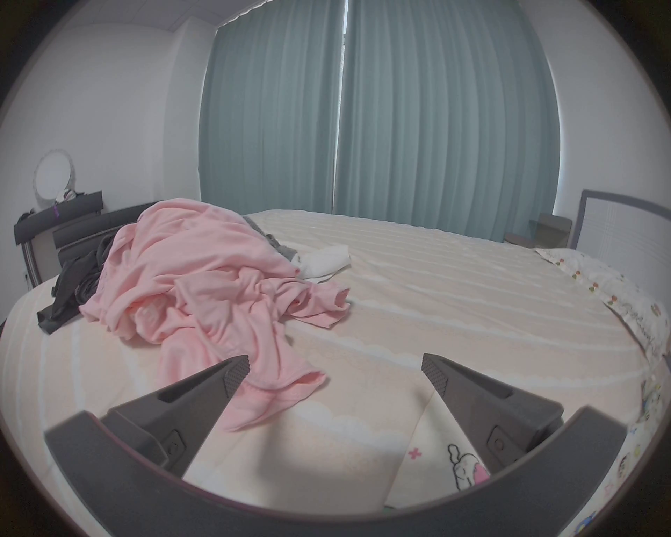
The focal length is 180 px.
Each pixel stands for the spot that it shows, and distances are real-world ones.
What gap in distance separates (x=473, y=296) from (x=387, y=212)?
1.034 m

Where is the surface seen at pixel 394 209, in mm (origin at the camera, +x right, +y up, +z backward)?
(410, 404, -1161)

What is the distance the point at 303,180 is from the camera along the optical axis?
130.0 cm

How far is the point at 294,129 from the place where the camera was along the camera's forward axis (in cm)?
116.8

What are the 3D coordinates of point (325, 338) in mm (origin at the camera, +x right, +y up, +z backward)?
(-9, -70, -175)

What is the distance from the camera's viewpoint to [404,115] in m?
0.903

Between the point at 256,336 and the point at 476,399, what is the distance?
14.3 cm

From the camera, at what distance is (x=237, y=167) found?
146.8 centimetres

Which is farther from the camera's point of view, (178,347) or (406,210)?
(406,210)

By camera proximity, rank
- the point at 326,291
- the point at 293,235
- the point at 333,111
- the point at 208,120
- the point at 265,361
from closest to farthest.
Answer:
the point at 265,361 → the point at 326,291 → the point at 293,235 → the point at 333,111 → the point at 208,120

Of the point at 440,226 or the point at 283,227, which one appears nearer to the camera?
the point at 283,227

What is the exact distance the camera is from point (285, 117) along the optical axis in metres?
1.150

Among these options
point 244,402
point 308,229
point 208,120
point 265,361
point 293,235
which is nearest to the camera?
point 244,402

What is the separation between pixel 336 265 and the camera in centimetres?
31.7

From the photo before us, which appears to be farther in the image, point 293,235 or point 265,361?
point 293,235

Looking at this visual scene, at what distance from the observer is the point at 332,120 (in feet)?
3.499

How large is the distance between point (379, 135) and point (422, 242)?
35.55 inches

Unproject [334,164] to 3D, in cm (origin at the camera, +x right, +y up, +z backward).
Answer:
(0.1, 73.5, -117.5)

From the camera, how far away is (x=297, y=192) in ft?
4.432

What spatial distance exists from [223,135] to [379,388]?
7.299ft

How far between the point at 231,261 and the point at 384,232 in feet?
1.957

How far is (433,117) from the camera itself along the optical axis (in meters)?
0.846

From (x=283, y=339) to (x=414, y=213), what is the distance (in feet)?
3.993
